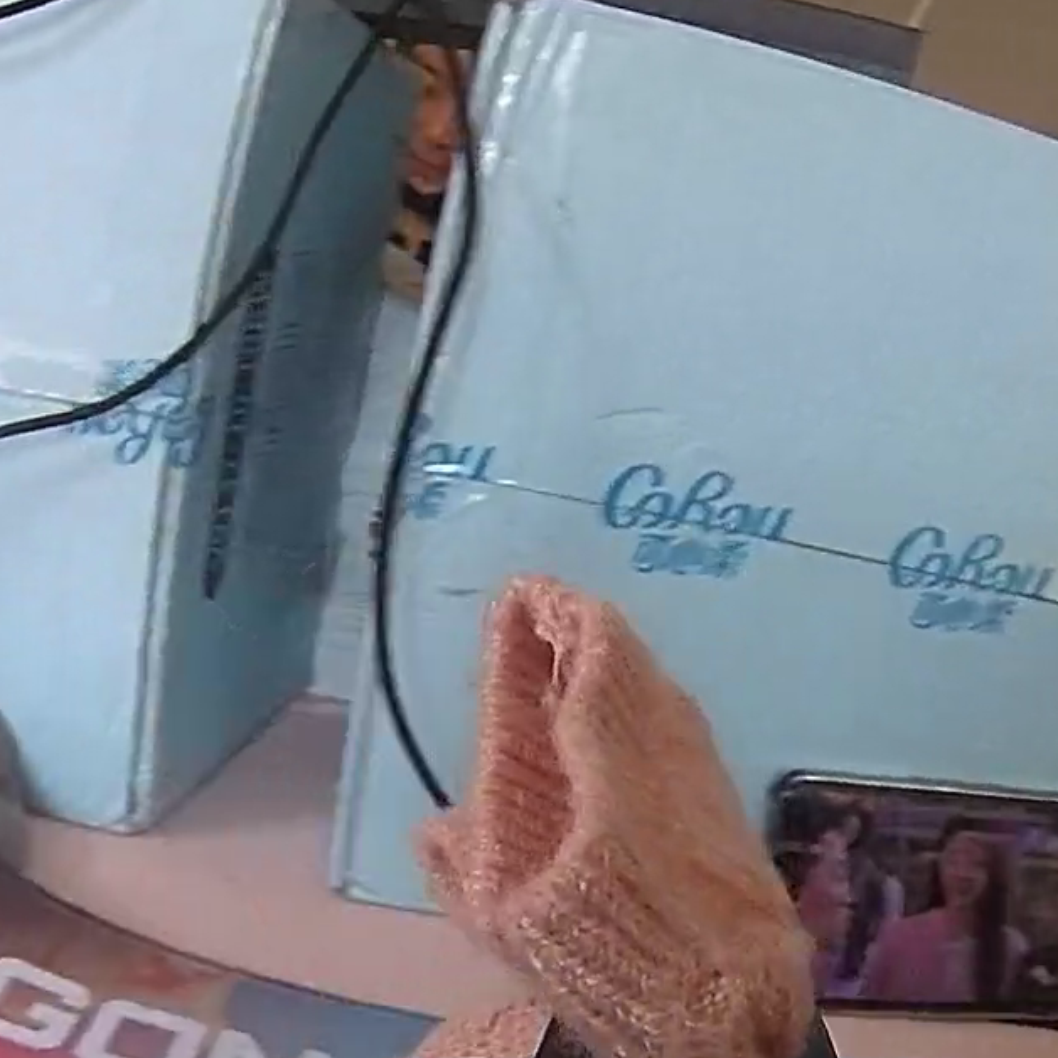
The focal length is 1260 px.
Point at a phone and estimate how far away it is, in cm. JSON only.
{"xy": [930, 900], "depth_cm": 39.2}
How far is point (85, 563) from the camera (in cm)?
34.9
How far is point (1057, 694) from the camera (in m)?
0.394
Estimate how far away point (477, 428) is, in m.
0.336
